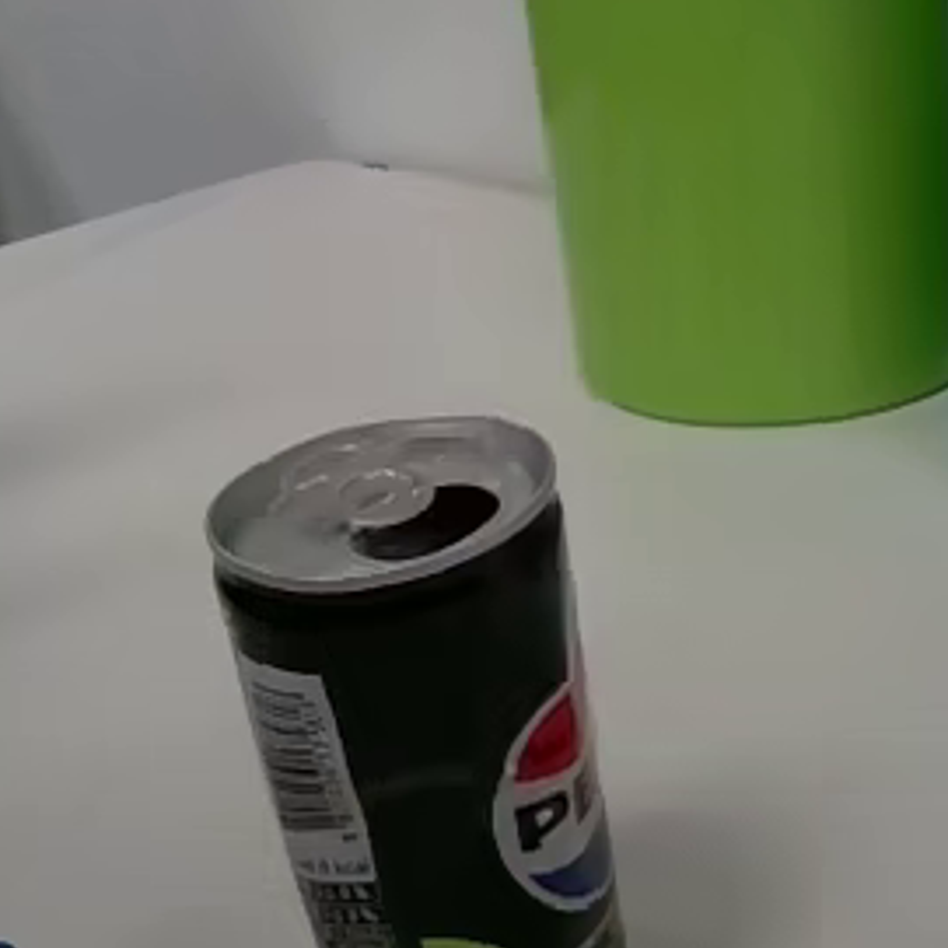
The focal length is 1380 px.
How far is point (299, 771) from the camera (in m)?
0.20
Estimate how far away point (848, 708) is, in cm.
31.0
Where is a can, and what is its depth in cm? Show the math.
Pixel: (411, 666)
Edges: (271, 784), (589, 735)
Size in the image = sqrt((589 - 271)^2 + (784 - 735)^2) = 322 px
Physical size ≈ 4.8 cm
Depth = focal length * physical size / size in the image = 1380 * 4.8 / 322 = 20.6 cm
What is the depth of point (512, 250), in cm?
66.6
